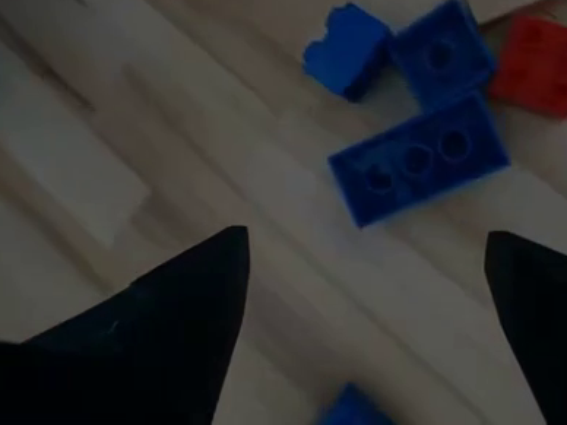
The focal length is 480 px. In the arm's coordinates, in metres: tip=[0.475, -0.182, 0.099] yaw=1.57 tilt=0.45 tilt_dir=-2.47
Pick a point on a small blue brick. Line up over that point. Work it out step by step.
Small blue brick: at (439, 149)
Spot straight below the gripper: (412, 210)
Gap right in the image ≈ 0.010 m
Gap up in the image ≈ 0.023 m
Image right, in the arm's axes = (cos(yaw), sin(yaw)) = (cos(1.57), sin(1.57)) = (0.001, 1.000)
Image up, in the arm's axes = (-sin(yaw), cos(yaw)) = (-1.000, 0.001)
Move = gap right * image right + gap up * image up = 0.010 * (0.001, 1.000) + 0.023 * (-1.000, 0.001) = (-0.023, 0.010) m
Goal = tip + move = (0.475, -0.182) + (-0.023, 0.010) = (0.452, -0.172) m
Length of the move = sqrt((-0.023)^2 + 0.010^2) = 0.025 m
Already lined up (within 0.02 m)? 0.025 >= 0.02, so no
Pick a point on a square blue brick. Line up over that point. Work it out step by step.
Square blue brick: at (443, 57)
Spot straight below the gripper: (412, 210)
Gap right in the image ≈ 0.012 m
Gap up in the image ≈ 0.058 m
Image right, in the arm's axes = (cos(yaw), sin(yaw)) = (cos(1.57), sin(1.57)) = (0.001, 1.000)
Image up, in the arm's axes = (-sin(yaw), cos(yaw)) = (-1.000, 0.001)
Move = gap right * image right + gap up * image up = 0.012 * (0.001, 1.000) + 0.058 * (-1.000, 0.001) = (-0.058, 0.012) m
Goal = tip + move = (0.475, -0.182) + (-0.058, 0.012) = (0.417, -0.170) m
Length of the move = sqrt((-0.058)^2 + 0.012^2) = 0.059 m
Already lined up (within 0.02 m)? 0.059 >= 0.02, so no
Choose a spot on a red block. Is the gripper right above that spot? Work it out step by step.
Red block: at (550, 51)
Spot straight below the gripper: (412, 210)
Gap right in the image ≈ 0.050 m
Gap up in the image ≈ 0.059 m
Image right, in the arm's axes = (cos(yaw), sin(yaw)) = (cos(1.57), sin(1.57)) = (0.001, 1.000)
Image up, in the arm's axes = (-sin(yaw), cos(yaw)) = (-1.000, 0.001)
Move = gap right * image right + gap up * image up = 0.050 * (0.001, 1.000) + 0.059 * (-1.000, 0.001) = (-0.059, 0.050) m
Goal = tip + move = (0.475, -0.182) + (-0.059, 0.050) = (0.416, -0.132) m
Length of the move = sqrt((-0.059)^2 + 0.050^2) = 0.077 m
Lined up (within 0.02 m)? 0.077 >= 0.02, so no
